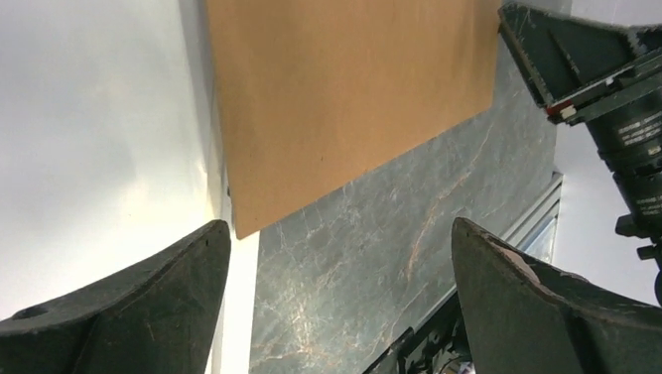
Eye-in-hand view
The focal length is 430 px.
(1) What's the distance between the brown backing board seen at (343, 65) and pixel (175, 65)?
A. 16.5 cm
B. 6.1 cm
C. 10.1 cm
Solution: C
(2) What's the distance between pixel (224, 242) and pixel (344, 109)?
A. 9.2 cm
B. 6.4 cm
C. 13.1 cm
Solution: C
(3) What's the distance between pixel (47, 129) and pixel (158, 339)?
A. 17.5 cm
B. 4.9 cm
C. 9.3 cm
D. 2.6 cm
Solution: C
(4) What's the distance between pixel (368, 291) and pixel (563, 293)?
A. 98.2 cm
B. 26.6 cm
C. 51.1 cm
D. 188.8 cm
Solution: B
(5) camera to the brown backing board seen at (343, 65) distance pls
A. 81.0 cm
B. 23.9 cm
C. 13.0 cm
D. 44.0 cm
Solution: B
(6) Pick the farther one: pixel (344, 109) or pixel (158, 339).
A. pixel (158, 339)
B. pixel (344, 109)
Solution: B
